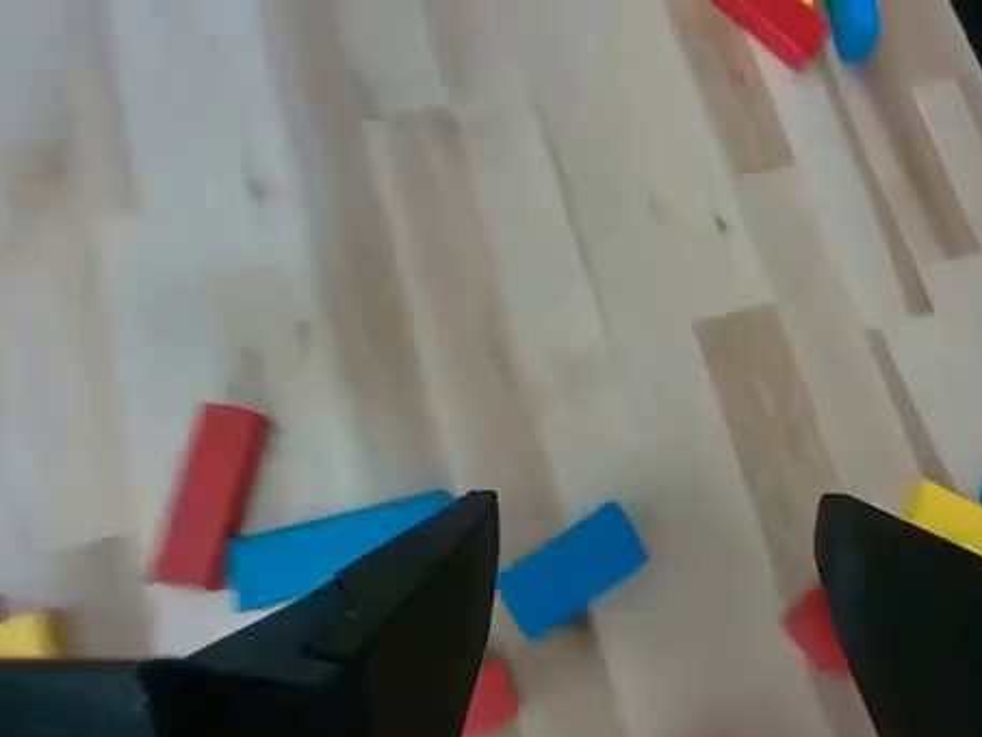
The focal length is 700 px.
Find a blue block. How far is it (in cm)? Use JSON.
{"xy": [571, 569], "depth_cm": 28.6}
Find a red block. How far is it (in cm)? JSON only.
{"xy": [213, 493], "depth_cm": 28.7}
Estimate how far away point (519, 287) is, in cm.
34.4
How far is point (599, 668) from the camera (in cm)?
30.5
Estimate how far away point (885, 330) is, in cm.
36.7
